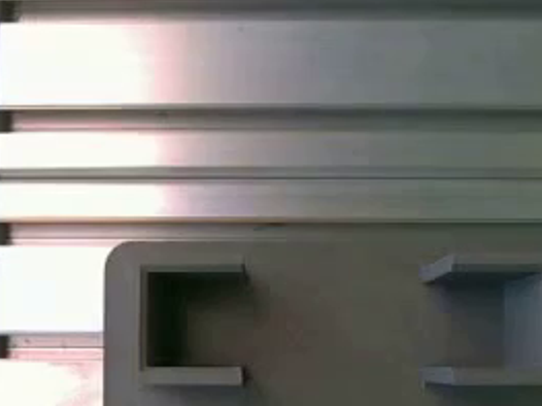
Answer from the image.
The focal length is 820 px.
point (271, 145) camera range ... 29.3 cm.
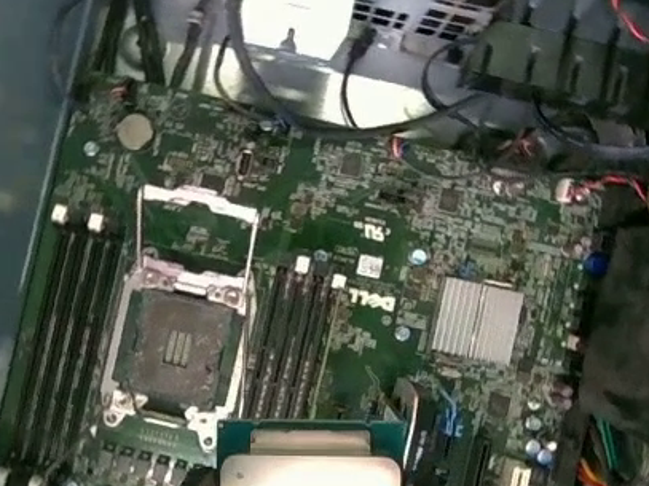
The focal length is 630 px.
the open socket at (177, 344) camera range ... 35.1 cm.
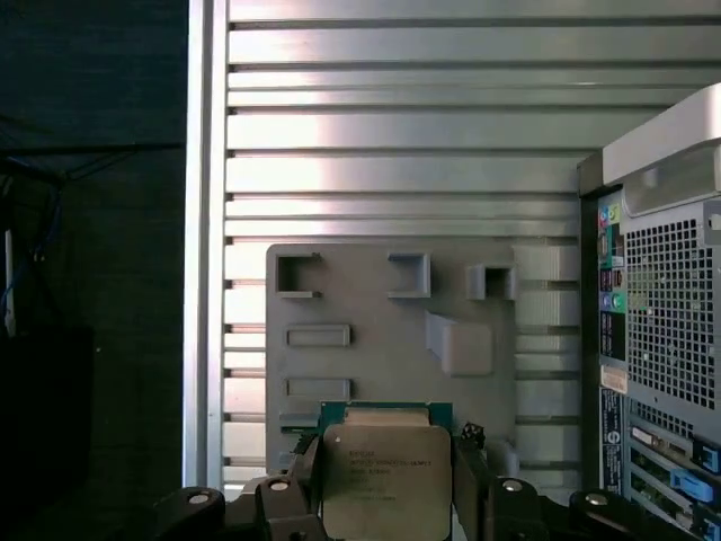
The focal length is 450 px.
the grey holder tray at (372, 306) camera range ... 39.1 cm.
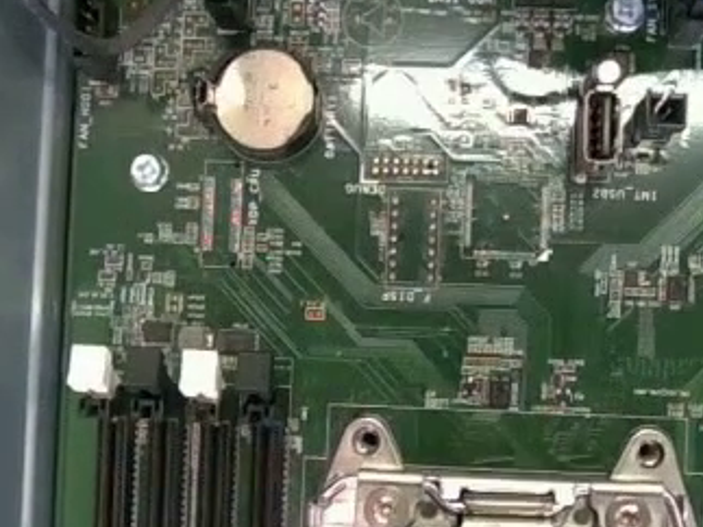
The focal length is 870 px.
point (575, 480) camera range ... 16.2 cm.
